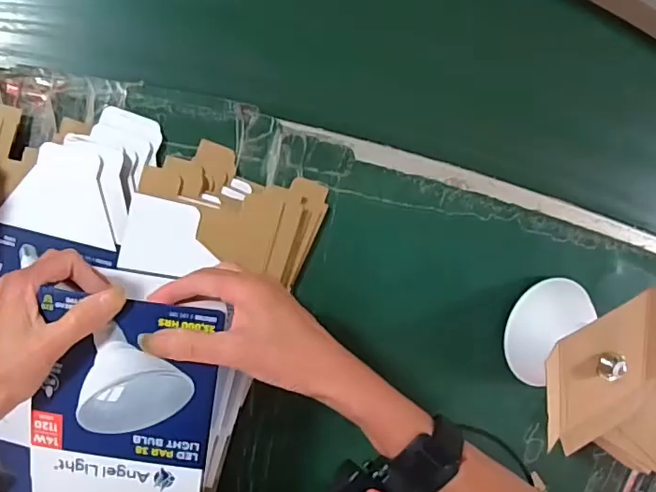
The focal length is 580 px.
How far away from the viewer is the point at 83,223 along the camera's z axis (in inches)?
17.31

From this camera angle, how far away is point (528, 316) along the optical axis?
21.72 inches

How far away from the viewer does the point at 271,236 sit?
47.3 centimetres

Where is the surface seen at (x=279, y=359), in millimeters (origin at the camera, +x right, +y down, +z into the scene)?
(-30, 70, 352)

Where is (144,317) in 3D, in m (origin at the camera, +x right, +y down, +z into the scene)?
(-0.114, 0.044, 0.345)

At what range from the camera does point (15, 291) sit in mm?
320

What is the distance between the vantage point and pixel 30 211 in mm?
427

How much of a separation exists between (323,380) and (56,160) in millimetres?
277

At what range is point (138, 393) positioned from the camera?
13.73 inches

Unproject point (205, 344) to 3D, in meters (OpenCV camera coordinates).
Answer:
(-0.074, 0.059, 0.341)

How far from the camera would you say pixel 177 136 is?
0.474 metres

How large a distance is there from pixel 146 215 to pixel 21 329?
162mm

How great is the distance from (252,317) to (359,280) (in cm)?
19.1

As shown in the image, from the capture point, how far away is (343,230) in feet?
1.715

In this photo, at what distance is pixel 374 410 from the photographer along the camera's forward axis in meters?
0.350

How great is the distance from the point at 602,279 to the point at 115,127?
0.517 meters
